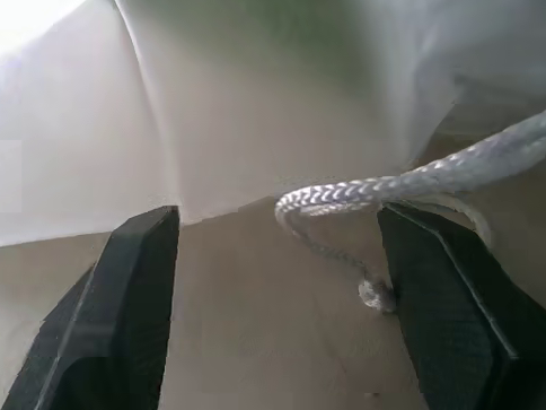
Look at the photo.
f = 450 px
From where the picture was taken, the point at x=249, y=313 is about 4.3 inches away.
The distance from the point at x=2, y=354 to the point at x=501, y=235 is 5.9 inches.
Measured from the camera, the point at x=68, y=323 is 2.4 inches away.
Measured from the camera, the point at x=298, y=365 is 3.9 inches away.
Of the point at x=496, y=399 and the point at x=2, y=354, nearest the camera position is the point at x=496, y=399.
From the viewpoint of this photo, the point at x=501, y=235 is 3.7 inches away.
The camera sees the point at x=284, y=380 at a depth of 3.9 inches.
